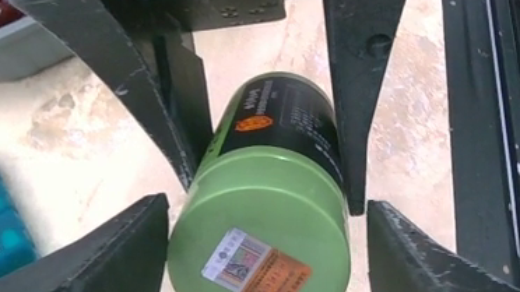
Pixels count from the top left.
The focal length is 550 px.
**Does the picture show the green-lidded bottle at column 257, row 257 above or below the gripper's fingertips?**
Below

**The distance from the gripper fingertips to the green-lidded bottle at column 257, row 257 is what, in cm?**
1.2 centimeters

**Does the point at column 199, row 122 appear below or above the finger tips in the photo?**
Above

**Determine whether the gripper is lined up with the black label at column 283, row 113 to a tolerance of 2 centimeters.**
Yes

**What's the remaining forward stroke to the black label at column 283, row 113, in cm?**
4.6 centimeters

